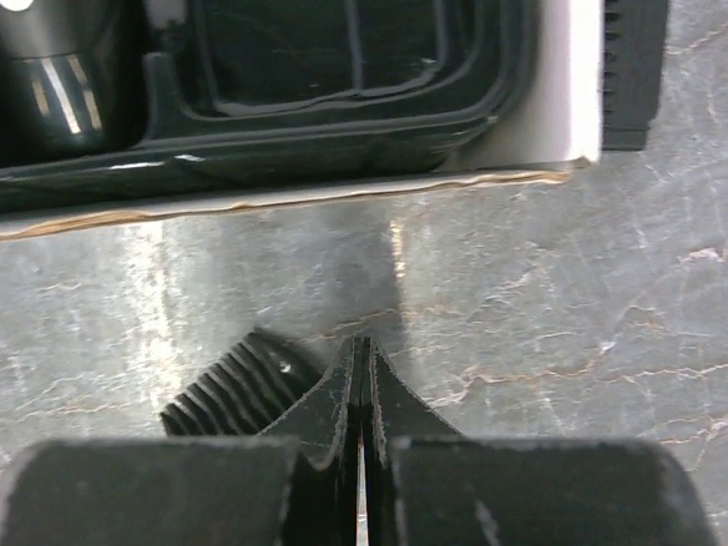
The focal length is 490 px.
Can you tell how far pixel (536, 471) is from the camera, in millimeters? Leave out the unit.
32
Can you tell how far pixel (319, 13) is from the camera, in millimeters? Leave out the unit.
100
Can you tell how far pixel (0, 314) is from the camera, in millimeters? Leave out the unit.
142
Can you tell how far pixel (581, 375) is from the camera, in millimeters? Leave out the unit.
161
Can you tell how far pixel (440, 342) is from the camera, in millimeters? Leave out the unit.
155
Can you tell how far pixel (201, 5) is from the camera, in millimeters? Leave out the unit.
95
